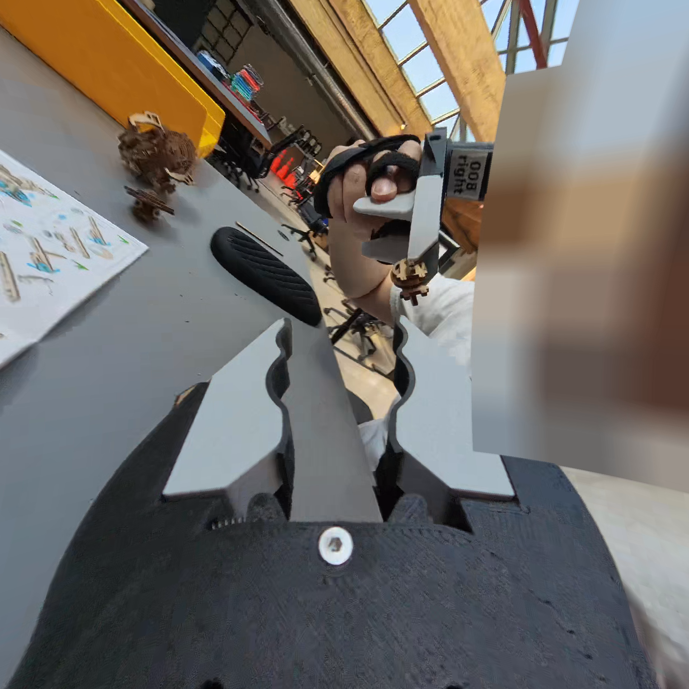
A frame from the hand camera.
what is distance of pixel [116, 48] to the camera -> 36.7cm
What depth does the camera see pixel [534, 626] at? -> 4.1cm
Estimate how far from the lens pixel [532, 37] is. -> 373.4cm
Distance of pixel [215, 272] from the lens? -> 33.6cm
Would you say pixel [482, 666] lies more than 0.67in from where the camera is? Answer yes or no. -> yes
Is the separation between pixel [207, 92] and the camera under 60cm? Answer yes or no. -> no
